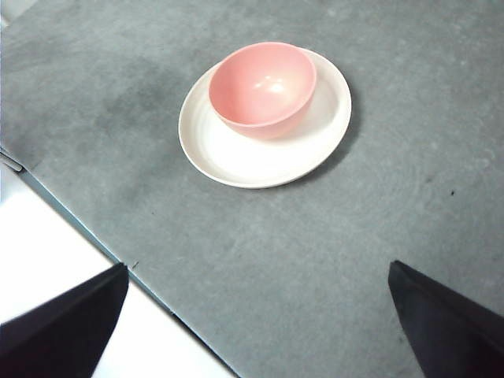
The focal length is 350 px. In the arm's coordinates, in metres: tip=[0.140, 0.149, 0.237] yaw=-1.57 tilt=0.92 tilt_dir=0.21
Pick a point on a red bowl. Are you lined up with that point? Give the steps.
Red bowl: pixel (264, 88)
Going straight down, the gripper lands at: (325, 346)
Offset right in the image ≈ -0.046 m
Offset up in the image ≈ 0.288 m
Image right, in the arm's axes = (cos(yaw), sin(yaw)) = (cos(-1.57), sin(-1.57)) = (0.001, -1.000)
Image up, in the arm's axes = (-sin(yaw), cos(yaw)) = (1.000, 0.001)
Move = offset right × image right + offset up × image up = -0.046 × (0.001, -1.000) + 0.288 × (1.000, 0.001) = (0.288, 0.046) m
Target = tip + move = (0.140, 0.149) + (0.288, 0.046) = (0.428, 0.195) m
Distance to move = √(0.288² + 0.046²) = 0.292 m
Lined up (within 0.02 m)? 0.292 ≥ 0.02, so no
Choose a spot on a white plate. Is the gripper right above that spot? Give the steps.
White plate: pixel (252, 161)
Going straight down, the gripper lands at: (325, 346)
Offset right in the image ≈ -0.064 m
Offset up in the image ≈ 0.191 m
Image right, in the arm's axes = (cos(yaw), sin(yaw)) = (cos(-1.57), sin(-1.57)) = (0.001, -1.000)
Image up, in the arm's axes = (-sin(yaw), cos(yaw)) = (1.000, 0.001)
Move = offset right × image right + offset up × image up = -0.064 × (0.001, -1.000) + 0.191 × (1.000, 0.001) = (0.191, 0.064) m
Target = tip + move = (0.140, 0.149) + (0.191, 0.064) = (0.331, 0.213) m
Distance to move = √(0.191² + 0.064²) = 0.201 m
Lined up (within 0.02 m)? 0.201 ≥ 0.02, so no
